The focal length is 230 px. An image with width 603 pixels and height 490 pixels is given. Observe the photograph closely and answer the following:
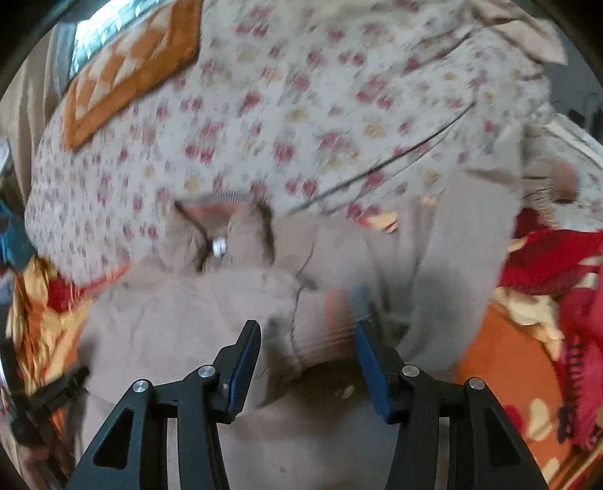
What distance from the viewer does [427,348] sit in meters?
0.12

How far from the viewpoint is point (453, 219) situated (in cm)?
19.5

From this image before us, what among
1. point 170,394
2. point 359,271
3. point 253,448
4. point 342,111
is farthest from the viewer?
point 342,111

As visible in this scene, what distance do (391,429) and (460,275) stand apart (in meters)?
0.12

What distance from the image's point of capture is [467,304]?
13.5 cm

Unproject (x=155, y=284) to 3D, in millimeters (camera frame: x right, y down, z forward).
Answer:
(-209, 25, 281)

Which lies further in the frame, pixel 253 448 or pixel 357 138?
pixel 357 138

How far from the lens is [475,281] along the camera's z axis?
0.15m

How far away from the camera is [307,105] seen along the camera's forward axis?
256 millimetres

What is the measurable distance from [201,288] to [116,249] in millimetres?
259

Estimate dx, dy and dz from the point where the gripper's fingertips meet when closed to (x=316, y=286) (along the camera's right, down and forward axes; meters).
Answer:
(0.012, -0.017, 0.100)

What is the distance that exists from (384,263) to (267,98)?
0.27 m

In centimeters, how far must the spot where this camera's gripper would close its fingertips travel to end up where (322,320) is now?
1.3

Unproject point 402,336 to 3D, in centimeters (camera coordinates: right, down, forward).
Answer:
(7.0, 4.9, 14.8)

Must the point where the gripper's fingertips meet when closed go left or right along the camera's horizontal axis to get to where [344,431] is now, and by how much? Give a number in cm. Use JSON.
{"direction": "right", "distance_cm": 2.7}

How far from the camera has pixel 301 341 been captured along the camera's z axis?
12.2cm

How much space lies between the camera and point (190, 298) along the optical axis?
25.0 centimetres

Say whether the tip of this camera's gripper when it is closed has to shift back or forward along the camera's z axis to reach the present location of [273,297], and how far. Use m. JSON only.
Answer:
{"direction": "forward", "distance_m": 0.053}

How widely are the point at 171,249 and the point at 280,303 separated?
20.9 centimetres

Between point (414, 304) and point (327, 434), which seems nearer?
point (327, 434)

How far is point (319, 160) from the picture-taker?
27.0cm

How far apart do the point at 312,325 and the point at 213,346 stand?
0.12 meters

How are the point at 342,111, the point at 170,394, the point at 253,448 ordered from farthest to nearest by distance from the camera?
the point at 342,111 → the point at 253,448 → the point at 170,394

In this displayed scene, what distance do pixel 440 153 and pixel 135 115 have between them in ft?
1.59

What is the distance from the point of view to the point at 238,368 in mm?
79

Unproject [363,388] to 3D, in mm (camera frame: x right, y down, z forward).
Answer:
(44, 88, 148)

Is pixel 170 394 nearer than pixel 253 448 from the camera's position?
Yes
